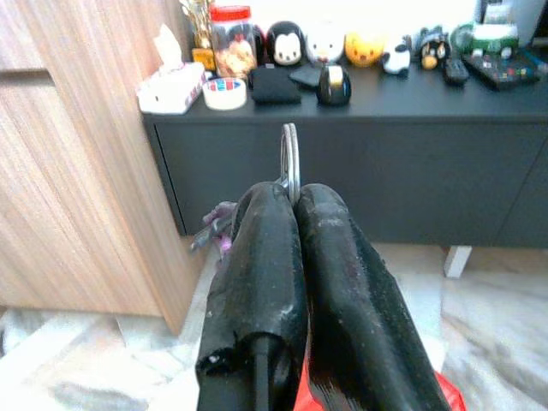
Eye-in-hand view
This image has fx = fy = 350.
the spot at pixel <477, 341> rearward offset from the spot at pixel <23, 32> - 41.8 centimetres
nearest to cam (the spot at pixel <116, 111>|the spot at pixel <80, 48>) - The spot at pixel <80, 48>
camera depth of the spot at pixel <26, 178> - 63.2 centimetres
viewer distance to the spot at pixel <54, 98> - 51.9 centimetres
